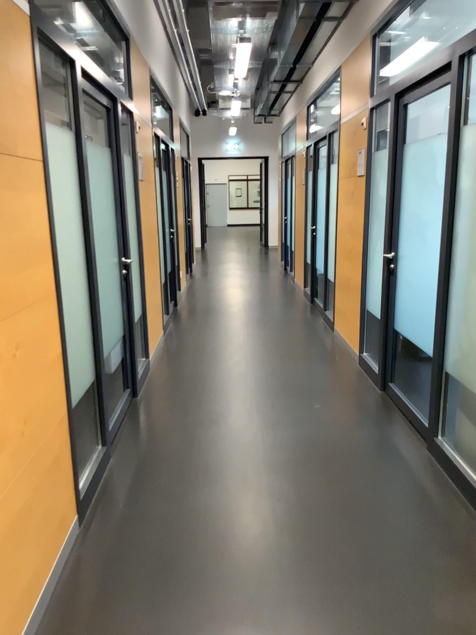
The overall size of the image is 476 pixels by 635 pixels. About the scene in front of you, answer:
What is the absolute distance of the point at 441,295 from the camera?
2.63m

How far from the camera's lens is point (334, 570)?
205 centimetres

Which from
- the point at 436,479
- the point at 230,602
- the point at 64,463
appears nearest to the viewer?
the point at 230,602

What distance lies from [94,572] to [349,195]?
3575mm

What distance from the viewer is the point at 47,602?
75.3 inches

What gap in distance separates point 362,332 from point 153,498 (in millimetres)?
2470

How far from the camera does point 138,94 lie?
414cm

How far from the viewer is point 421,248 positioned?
307cm

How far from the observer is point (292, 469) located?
282 centimetres

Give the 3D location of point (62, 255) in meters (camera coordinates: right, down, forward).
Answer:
(-0.75, -0.26, 2.23)

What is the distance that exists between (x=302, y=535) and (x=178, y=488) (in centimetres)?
69

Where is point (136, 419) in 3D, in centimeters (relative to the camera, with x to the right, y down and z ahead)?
(-68, 69, 351)

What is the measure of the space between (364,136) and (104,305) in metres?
2.50

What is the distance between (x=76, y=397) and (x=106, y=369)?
1.84 ft

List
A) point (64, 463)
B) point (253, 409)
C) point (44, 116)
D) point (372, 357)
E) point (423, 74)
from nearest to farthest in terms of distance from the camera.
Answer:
point (44, 116), point (64, 463), point (423, 74), point (253, 409), point (372, 357)

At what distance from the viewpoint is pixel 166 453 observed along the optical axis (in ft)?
9.86

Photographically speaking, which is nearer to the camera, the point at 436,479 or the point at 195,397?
the point at 436,479

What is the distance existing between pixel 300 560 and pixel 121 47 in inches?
140

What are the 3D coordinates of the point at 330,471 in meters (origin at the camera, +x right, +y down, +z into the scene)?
(0.48, 0.82, 2.79)

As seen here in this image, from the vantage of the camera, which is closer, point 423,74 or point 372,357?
point 423,74

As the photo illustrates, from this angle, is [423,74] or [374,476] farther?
[423,74]

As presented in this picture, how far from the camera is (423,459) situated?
2.89m

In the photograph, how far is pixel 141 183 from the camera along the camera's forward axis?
13.5 feet
